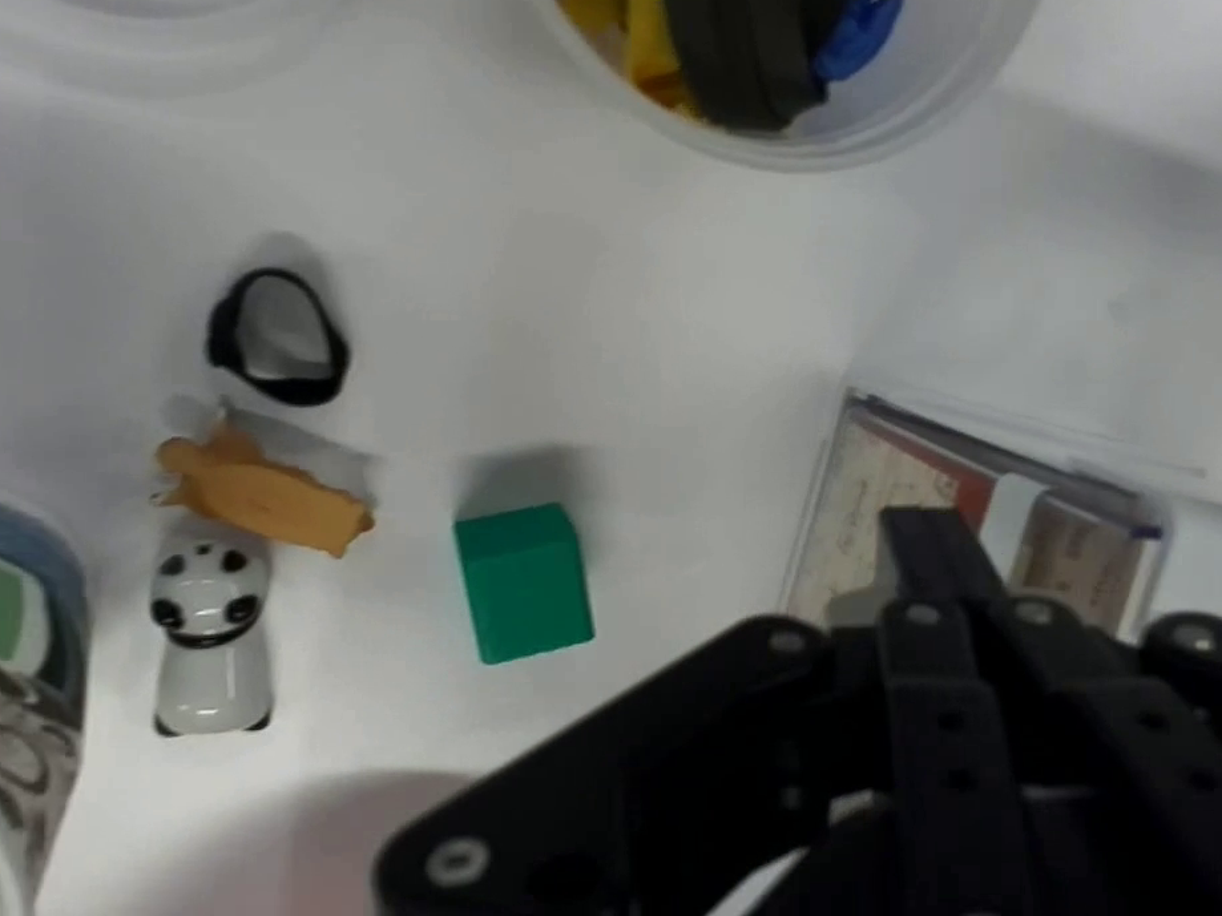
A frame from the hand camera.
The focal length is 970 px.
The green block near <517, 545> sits 25 centimetres from the camera.
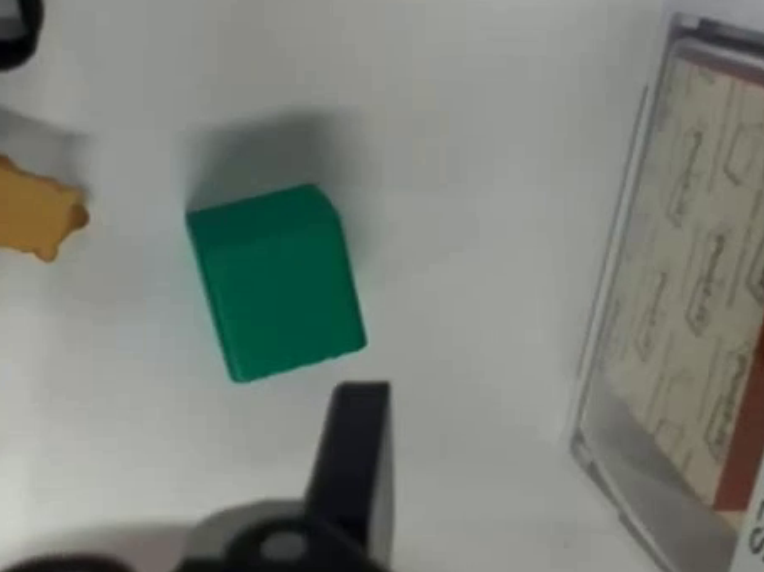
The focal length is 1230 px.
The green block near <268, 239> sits 25 centimetres from the camera.
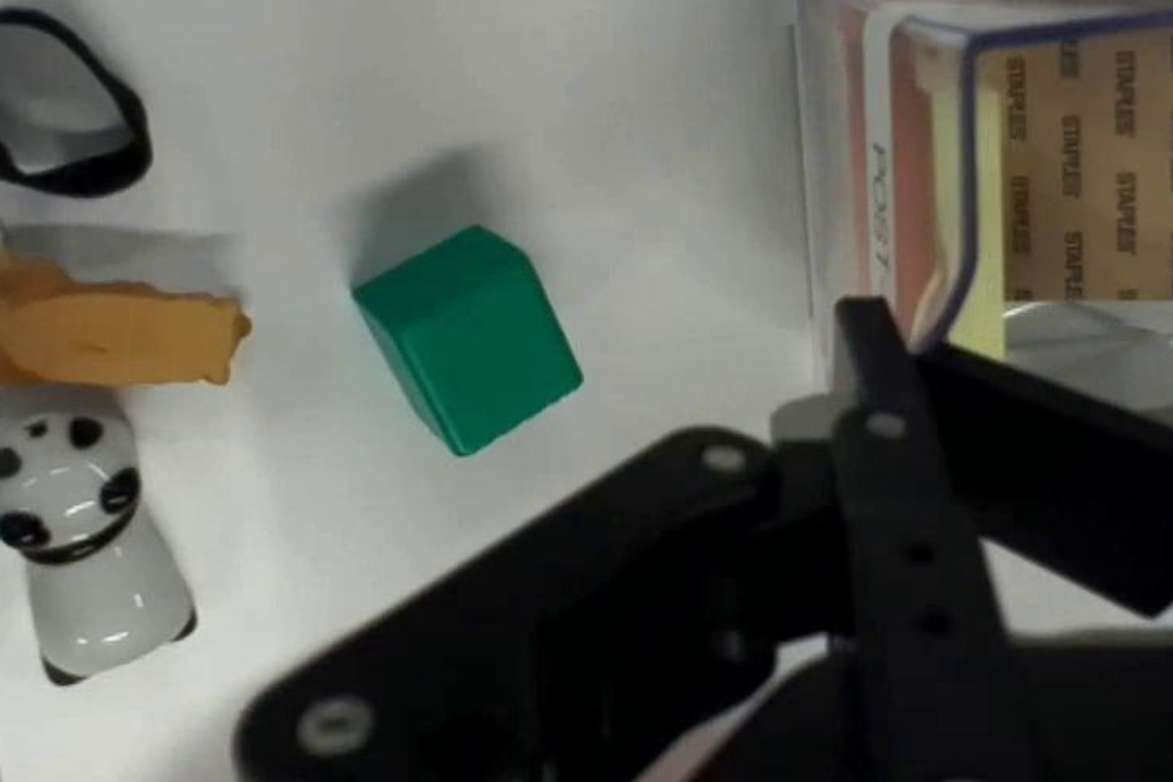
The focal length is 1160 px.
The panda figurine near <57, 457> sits 19 centimetres from the camera.
